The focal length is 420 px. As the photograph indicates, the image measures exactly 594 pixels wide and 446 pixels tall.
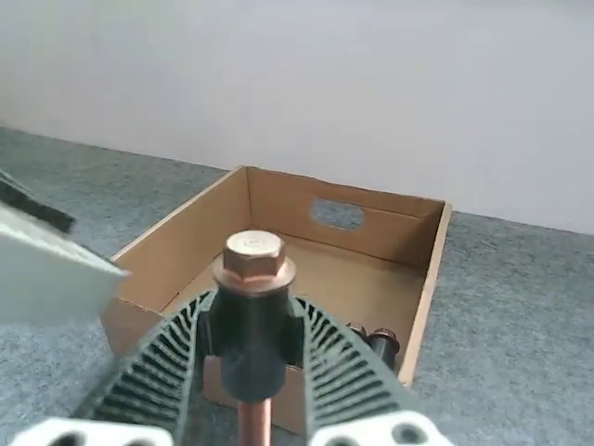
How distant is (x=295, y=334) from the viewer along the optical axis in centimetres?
11.2

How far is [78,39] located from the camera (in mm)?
512

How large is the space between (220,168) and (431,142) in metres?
0.253

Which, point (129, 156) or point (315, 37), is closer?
point (315, 37)

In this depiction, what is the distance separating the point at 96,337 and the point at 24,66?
1.456 feet

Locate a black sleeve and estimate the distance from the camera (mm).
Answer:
(249, 348), 109 mm

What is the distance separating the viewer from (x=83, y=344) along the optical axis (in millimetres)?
301

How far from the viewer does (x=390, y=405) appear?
81 mm

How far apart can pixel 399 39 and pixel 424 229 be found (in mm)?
173

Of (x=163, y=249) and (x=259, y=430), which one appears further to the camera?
(x=163, y=249)

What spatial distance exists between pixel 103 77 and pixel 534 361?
1.756 feet

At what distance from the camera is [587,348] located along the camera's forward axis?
0.291m

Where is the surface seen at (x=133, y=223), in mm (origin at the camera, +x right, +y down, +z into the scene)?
(-164, 7, 443)

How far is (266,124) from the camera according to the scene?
474 millimetres

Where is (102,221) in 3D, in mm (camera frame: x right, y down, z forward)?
(-196, 5, 445)

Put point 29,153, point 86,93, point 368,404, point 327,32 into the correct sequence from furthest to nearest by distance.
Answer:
point 29,153
point 86,93
point 327,32
point 368,404

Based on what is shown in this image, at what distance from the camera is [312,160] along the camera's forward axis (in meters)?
0.475

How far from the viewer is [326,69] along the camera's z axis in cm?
41.8
